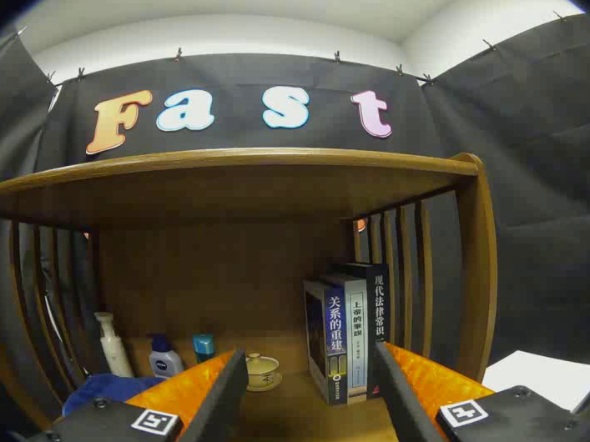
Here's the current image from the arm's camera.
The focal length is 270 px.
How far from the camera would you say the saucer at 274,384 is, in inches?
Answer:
Maybe 17.2 inches.
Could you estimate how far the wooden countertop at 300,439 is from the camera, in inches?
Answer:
Approximately 10.5 inches.
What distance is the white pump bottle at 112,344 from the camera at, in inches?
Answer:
The white pump bottle at 112,344 sits about 15.2 inches away.
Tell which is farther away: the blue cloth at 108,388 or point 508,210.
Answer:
Point 508,210 sits farther back.
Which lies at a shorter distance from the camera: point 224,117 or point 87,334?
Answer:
Point 87,334.
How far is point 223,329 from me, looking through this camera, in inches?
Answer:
Depth: 19.9 inches.
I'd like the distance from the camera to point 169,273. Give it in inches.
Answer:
Approximately 20.0 inches.
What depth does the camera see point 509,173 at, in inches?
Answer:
Somewhere near 34.9 inches.
